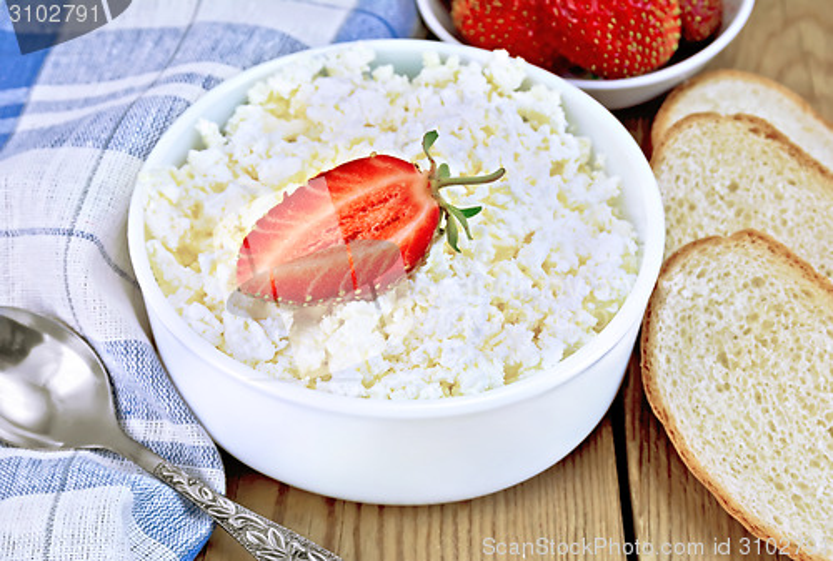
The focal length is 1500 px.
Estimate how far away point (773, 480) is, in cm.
38.1
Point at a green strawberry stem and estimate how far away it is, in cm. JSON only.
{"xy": [445, 180], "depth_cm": 36.6}
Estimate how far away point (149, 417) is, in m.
0.387
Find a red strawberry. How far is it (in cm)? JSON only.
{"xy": [350, 232], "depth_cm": 36.9}
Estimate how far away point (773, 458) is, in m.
0.384
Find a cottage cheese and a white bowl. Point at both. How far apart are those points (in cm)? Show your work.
Cottage cheese: pixel (448, 297), depth ≈ 36.7 cm
White bowl: pixel (404, 430), depth ≈ 35.3 cm
Gap in the image plane ≈ 3.3 cm
Depth gap = 36.7 - 35.3 = 1.4 cm
Straight-line distance = √(gap in the image plane² + depth gap²) = √(3.3² + 1.4²) = 3.6 cm
